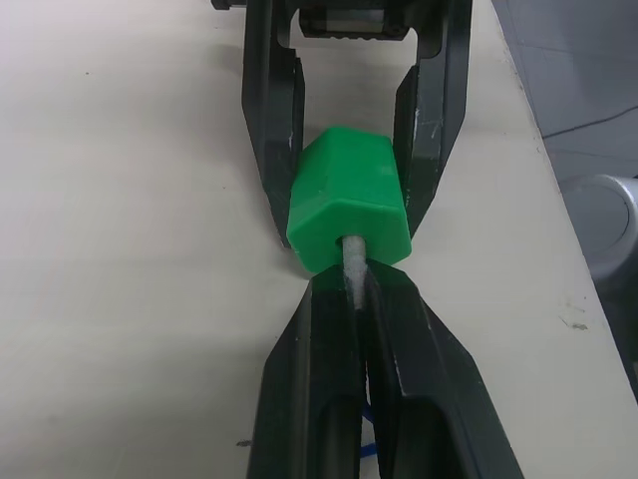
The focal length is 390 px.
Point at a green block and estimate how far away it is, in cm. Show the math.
Position in the image: (346, 189)
Edge pixels: (292, 203), (401, 191)
Apparent size = sqrt((401 - 292)^2 + (203 - 191)^2) = 110 px
Real size: about 2.7 cm
Depth = focal length * real size / apparent size = 390 * 2.7 / 110 = 9.6 cm
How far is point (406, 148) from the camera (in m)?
0.104
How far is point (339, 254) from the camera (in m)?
0.097
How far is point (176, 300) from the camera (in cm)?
10.4
